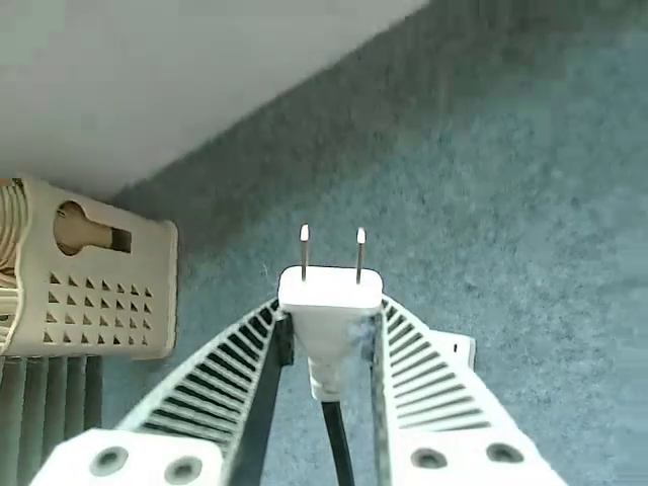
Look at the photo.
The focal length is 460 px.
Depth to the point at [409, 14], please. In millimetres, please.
393 mm.
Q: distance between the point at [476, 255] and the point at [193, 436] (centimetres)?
27.7 cm.
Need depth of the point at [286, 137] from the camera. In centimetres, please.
43.6 cm.
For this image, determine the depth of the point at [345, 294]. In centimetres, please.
12.3 cm.
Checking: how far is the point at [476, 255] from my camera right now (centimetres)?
32.5 cm.
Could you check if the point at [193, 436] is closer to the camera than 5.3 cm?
No.
